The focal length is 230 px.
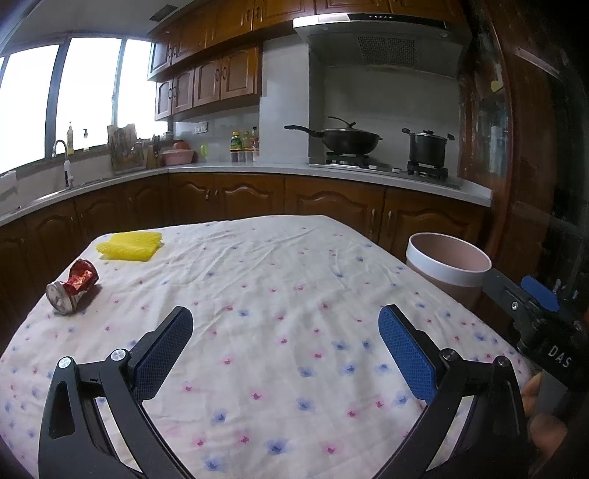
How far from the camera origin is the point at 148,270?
33.6 cm

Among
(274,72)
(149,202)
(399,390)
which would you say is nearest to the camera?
(399,390)

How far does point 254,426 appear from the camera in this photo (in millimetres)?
129

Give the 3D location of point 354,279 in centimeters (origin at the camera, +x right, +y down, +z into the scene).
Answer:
(10.7, 5.5, 33.2)

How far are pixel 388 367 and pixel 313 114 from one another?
4.338ft

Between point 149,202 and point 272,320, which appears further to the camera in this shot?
point 149,202

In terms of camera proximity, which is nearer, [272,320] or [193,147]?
[272,320]

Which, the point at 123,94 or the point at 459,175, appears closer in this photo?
the point at 459,175

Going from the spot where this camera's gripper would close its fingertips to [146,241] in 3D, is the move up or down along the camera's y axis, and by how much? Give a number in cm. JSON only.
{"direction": "up", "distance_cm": 3.9}

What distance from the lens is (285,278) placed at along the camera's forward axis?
33.5cm

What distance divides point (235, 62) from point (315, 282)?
1558mm

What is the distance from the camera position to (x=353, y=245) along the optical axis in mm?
443

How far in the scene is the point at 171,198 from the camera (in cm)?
142.7

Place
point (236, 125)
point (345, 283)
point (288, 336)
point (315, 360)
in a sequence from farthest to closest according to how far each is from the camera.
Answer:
point (236, 125) → point (345, 283) → point (288, 336) → point (315, 360)

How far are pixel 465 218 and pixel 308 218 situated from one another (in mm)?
677

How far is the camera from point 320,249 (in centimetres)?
43.1

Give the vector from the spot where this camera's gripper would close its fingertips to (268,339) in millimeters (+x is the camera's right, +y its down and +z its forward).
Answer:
(-16, 65, 90)

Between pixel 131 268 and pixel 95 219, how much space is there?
3.373 ft

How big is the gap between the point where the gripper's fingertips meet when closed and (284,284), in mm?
189

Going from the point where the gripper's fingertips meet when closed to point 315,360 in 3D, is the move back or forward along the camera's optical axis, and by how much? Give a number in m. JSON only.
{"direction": "forward", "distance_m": 0.063}

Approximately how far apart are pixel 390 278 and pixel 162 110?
2.171m

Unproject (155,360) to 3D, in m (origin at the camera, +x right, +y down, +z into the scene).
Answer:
(-0.050, 0.046, 0.069)

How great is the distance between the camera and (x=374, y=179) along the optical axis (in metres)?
0.829

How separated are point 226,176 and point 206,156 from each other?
0.624 metres

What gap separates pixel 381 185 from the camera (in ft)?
2.720

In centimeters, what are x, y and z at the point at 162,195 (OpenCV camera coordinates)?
(-82.0, -32.1, 137.1)

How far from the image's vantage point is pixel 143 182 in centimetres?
123.4
